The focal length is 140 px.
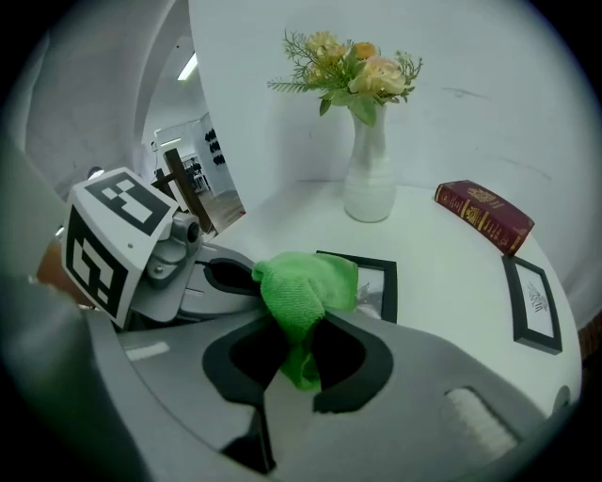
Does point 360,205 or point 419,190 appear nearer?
point 360,205

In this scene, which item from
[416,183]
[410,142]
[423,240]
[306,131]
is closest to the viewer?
[423,240]

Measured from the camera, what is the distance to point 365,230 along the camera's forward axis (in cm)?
24.6

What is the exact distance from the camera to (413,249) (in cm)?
18.7

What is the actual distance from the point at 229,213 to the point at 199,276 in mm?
2890

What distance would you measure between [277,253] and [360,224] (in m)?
0.17

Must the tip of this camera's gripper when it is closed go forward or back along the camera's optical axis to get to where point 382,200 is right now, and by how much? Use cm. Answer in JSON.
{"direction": "forward", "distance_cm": 11.2}

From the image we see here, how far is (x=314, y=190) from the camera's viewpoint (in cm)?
44.0

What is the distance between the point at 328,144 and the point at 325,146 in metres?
0.01

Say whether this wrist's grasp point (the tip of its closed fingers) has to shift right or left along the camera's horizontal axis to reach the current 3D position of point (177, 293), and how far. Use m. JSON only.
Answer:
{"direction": "left", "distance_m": 0.078}

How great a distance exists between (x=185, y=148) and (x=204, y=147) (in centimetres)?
58.9

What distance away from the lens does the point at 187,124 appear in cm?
287.1

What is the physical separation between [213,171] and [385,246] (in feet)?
17.12

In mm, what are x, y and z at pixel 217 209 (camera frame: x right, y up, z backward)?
(-1940, 645, -2979)

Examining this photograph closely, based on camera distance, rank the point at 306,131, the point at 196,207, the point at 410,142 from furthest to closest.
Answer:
the point at 196,207, the point at 306,131, the point at 410,142

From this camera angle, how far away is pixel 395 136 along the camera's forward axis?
0.30 meters

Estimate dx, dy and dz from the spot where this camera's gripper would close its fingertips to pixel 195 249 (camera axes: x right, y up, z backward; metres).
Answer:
(-0.089, 0.042, -0.004)

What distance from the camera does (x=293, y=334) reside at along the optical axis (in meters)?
0.08

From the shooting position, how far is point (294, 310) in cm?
7.6

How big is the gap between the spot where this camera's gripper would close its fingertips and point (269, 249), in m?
0.16

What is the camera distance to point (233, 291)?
108 mm

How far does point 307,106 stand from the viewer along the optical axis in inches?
14.07

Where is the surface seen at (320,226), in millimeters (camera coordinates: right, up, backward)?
(38, 22, -284)

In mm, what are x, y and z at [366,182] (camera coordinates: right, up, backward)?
(104, 89, -208)

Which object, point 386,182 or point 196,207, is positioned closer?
point 386,182

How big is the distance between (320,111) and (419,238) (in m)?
0.27

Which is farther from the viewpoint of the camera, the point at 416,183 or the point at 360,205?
the point at 416,183
